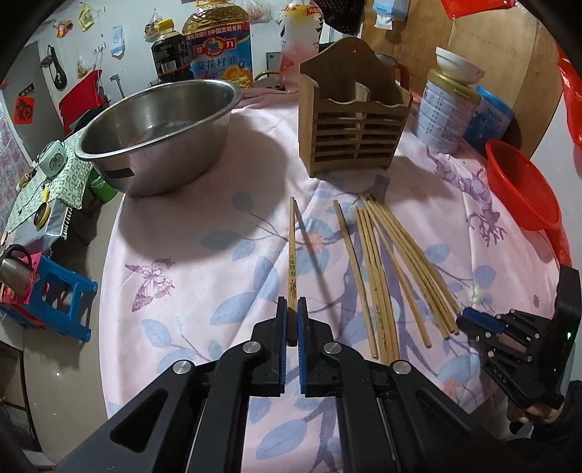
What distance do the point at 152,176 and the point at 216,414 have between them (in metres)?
0.275

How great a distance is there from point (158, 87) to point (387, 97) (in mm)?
412

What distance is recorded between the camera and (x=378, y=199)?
28.9cm

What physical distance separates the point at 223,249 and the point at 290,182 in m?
0.132

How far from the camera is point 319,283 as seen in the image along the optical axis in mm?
228

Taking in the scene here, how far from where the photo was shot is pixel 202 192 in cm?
29.0

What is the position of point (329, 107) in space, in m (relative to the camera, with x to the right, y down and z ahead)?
(0.043, -0.162, 0.221)

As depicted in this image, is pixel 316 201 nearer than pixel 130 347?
No

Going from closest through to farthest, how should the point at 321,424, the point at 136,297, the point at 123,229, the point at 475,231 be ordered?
the point at 321,424 → the point at 136,297 → the point at 123,229 → the point at 475,231

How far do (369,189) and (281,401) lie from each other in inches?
11.30

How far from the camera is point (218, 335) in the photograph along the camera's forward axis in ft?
0.643

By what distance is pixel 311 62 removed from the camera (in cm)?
21.1

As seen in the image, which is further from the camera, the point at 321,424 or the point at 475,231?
the point at 475,231

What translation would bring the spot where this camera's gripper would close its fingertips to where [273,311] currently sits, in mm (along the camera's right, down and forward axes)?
(-18, 27, 80)

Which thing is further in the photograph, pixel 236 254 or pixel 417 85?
pixel 417 85

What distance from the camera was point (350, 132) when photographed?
0.844 feet

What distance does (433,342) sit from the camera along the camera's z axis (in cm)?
19.1

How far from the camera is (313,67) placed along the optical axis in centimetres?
21.6

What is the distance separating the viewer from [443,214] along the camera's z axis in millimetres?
286

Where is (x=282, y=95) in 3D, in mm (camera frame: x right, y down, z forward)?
(-22, -362, 442)

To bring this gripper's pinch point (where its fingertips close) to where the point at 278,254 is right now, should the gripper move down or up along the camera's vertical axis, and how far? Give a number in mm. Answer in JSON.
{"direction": "up", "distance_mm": 28}

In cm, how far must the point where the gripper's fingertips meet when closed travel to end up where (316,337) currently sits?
4.4

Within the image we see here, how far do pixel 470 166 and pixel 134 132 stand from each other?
2.293 ft

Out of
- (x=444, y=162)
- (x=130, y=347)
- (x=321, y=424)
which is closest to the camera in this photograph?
(x=321, y=424)

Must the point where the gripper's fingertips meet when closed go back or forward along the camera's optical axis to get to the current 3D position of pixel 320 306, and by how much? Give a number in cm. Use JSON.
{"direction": "forward", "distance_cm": 8.5}

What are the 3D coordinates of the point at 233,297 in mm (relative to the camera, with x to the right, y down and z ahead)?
(-59, 50, 217)

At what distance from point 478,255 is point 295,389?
12.13 inches
